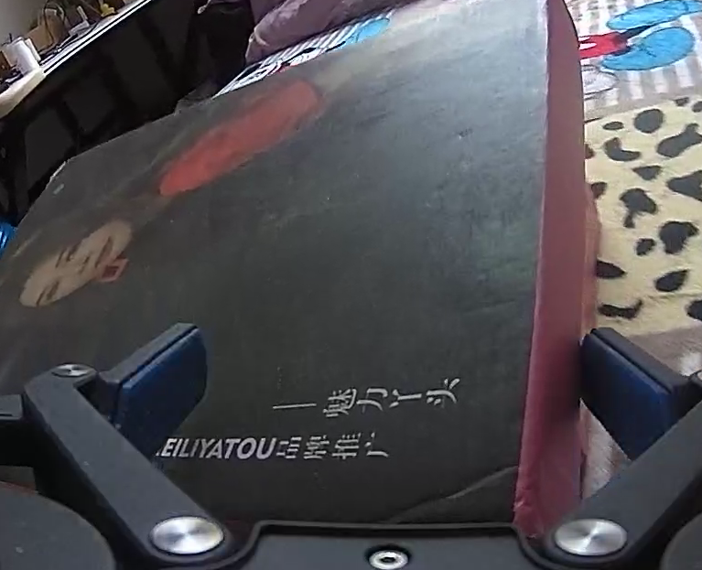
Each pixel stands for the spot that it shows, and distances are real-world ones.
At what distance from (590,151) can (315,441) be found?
1.481 feet

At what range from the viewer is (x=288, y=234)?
164mm

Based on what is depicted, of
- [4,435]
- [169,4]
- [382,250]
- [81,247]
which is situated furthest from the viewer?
[169,4]

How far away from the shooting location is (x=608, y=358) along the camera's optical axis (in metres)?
0.107

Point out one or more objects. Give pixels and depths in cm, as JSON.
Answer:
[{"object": "dark desk", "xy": [94, 84], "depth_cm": 217.8}]

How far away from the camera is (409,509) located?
98 mm

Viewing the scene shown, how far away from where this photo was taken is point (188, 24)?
2.003 m

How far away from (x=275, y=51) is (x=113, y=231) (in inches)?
44.23

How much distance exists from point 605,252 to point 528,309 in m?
0.325

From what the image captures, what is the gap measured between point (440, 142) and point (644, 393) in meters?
0.083

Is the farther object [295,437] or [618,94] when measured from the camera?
[618,94]

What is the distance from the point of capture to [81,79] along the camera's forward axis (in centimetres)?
212.5

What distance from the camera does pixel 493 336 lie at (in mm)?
112

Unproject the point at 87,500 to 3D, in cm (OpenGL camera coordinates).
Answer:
(-2.8, -2.4, -6.8)

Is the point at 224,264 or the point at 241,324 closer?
the point at 241,324

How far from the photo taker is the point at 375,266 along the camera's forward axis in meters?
0.138

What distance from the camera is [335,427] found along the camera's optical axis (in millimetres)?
115

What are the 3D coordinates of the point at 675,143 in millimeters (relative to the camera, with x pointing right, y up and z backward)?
(240, 100, -457)
